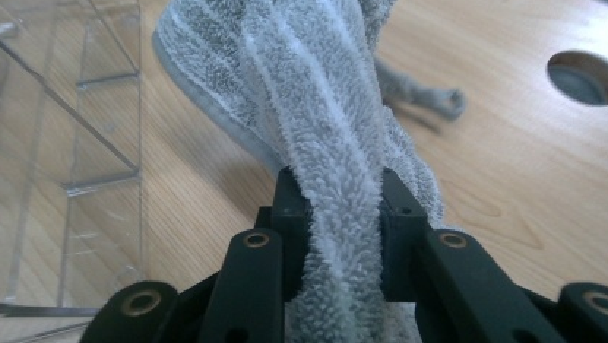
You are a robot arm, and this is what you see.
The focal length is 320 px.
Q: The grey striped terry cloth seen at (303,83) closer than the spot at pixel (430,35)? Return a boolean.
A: true
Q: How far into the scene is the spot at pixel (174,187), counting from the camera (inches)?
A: about 7.5in
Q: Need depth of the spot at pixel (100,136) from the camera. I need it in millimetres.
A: about 206mm
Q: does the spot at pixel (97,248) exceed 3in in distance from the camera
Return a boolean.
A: true
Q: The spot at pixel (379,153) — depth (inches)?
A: about 3.7in
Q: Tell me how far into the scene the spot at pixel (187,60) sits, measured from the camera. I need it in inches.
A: about 5.3in
